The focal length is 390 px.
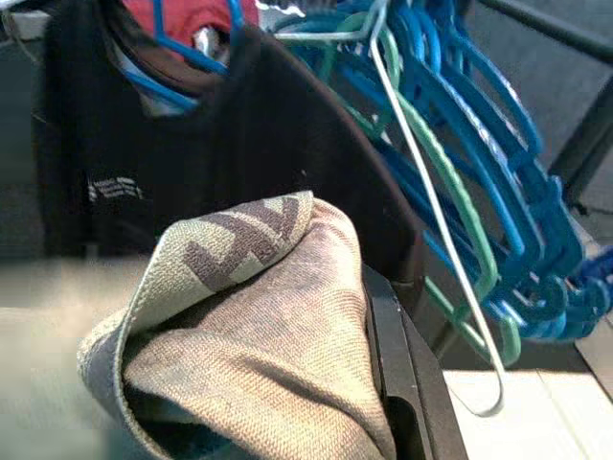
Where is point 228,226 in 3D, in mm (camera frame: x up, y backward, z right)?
(0, -76, -15)

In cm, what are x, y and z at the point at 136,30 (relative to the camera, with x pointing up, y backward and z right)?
(14.0, -27.7, -12.3)

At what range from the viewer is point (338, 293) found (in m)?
0.08

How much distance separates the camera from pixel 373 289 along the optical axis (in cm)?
9.0

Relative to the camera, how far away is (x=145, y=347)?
68mm

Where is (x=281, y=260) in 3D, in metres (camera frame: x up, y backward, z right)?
(-0.008, -0.087, -0.006)

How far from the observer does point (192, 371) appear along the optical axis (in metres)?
0.06

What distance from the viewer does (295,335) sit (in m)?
0.07

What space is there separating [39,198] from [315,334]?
43.0cm

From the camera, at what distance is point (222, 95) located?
23.2 cm

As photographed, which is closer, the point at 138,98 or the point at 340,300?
the point at 340,300

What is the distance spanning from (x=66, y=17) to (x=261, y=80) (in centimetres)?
18.7

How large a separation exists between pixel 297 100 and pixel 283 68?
0.02 metres

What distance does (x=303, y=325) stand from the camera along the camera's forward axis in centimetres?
7.1

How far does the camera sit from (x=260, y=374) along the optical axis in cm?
6.3

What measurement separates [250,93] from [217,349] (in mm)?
183

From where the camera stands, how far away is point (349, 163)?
173 millimetres

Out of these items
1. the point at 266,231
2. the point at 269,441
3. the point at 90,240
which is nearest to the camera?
the point at 269,441

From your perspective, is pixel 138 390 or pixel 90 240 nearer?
pixel 138 390

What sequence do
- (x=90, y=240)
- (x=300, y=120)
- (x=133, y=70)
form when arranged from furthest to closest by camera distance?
1. (x=90, y=240)
2. (x=133, y=70)
3. (x=300, y=120)

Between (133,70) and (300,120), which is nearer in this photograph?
(300,120)

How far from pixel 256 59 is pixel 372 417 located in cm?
19.1

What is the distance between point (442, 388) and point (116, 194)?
0.38m
